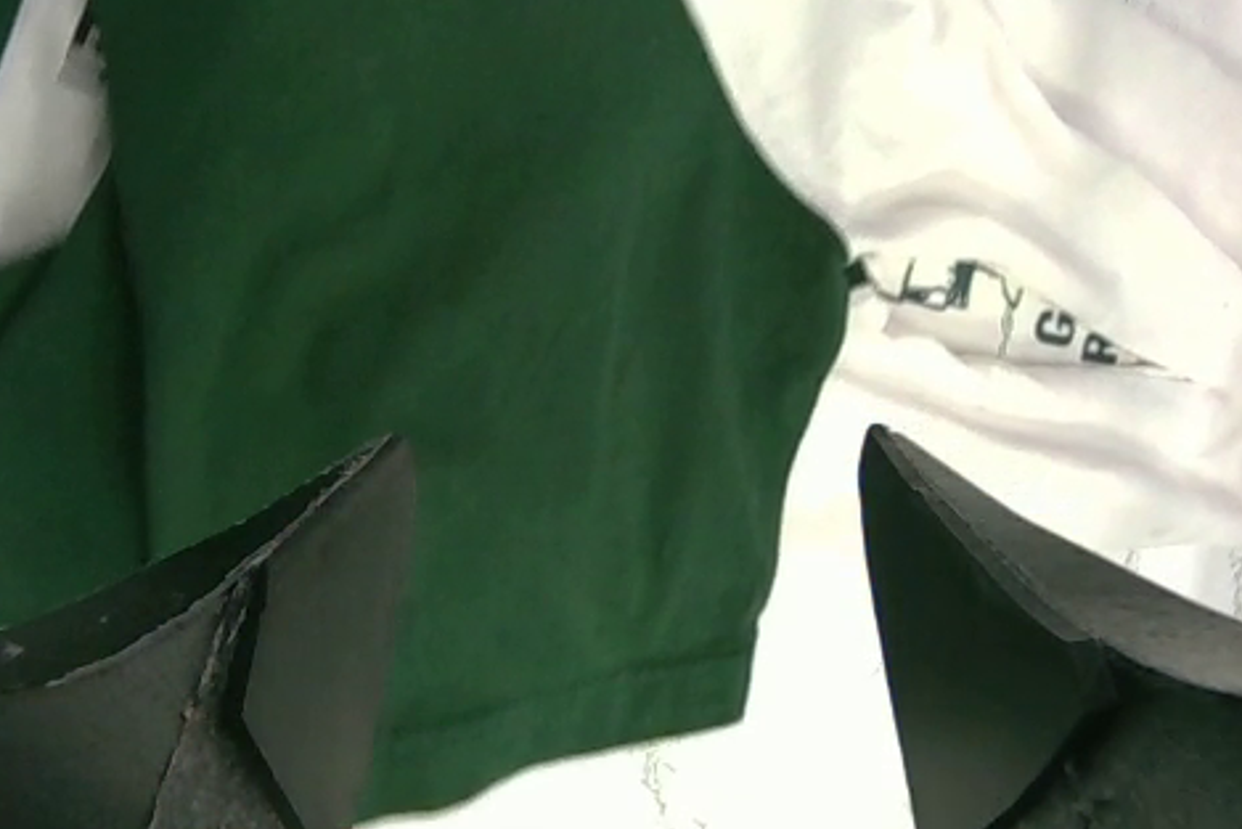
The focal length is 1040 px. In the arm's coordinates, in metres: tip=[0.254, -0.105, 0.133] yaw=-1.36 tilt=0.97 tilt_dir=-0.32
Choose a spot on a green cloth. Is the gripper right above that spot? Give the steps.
Green cloth: at (435, 192)
Spot straight below the gripper: (342, 372)
Error right in the image ≈ 0.024 m
Error up in the image ≈ 0.042 m
Image right, in the arm's axes = (cos(yaw), sin(yaw)) = (cos(-1.36), sin(-1.36)) = (0.209, -0.978)
Image up, in the arm's axes = (-sin(yaw), cos(yaw)) = (0.978, 0.209)
Move = error right × image right + error up × image up = 0.024 × (0.209, -0.978) + 0.042 × (0.978, 0.209) = (0.046, -0.015) m
Goal = tip + move = (0.254, -0.105) + (0.046, -0.015) = (0.300, -0.120) m
Length of the move = √(0.046² + (-0.015)²) = 0.048 m
Lined up (within 0.02 m)? 0.048 ≥ 0.02, so no
